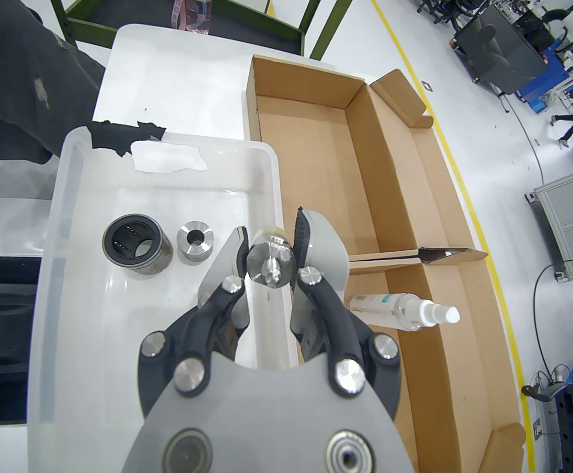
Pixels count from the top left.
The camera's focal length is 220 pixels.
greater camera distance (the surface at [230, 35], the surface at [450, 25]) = surface at [450, 25]
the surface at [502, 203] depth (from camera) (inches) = 67
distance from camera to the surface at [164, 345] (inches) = 3
